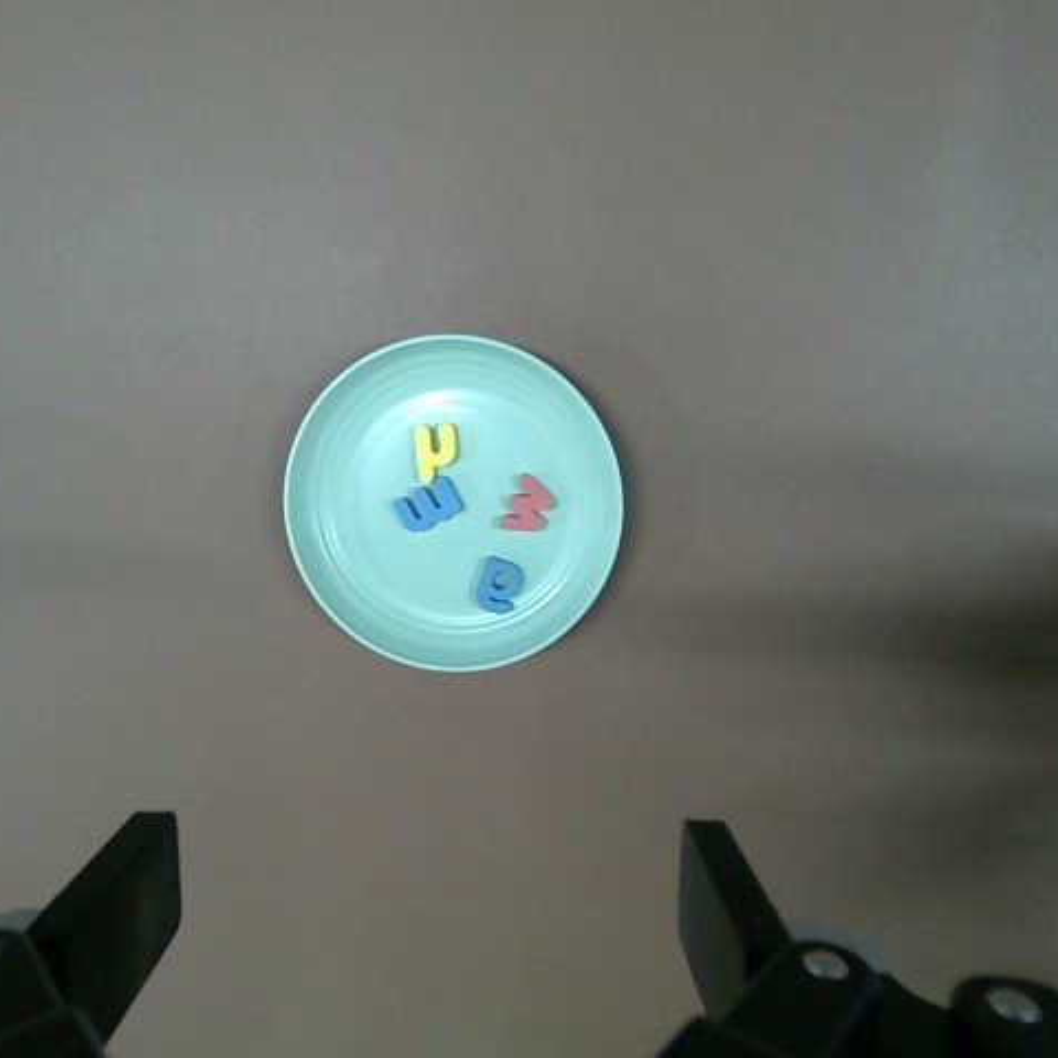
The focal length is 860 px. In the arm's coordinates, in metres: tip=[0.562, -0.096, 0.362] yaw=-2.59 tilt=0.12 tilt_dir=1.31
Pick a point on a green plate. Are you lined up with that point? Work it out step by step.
Green plate: pixel (417, 594)
Spot straight below the gripper: (519, 541)
Gap right in the image ≈ -0.063 m
Gap up in the image ≈ -0.034 m
Image right, in the arm's axes = (cos(yaw), sin(yaw)) = (cos(-2.59), sin(-2.59)) = (-0.852, -0.524)
Image up, in the arm's axes = (-sin(yaw), cos(yaw)) = (0.524, -0.852)
Move = gap right × image right + gap up × image up = -0.063 × (-0.852, -0.524) + (-0.034) × (0.524, -0.852) = (0.036, 0.062) m
New position = tip + move = (0.562, -0.096) + (0.036, 0.062) = (0.598, -0.034) m
Length of the move = √(0.036² + 0.062²) = 0.072 m
Lined up (within 0.02 m)? 0.072 ≥ 0.02, so no
